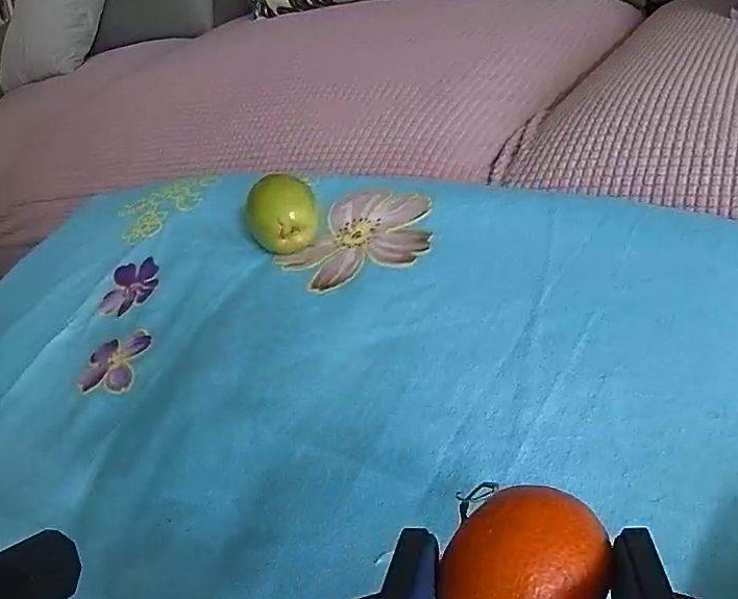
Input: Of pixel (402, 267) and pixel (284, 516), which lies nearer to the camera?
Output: pixel (284, 516)
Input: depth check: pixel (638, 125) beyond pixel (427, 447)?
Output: Yes
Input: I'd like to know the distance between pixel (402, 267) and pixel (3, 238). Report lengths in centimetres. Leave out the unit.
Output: 71.4
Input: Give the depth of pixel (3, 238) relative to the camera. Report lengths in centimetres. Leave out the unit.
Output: 77.9
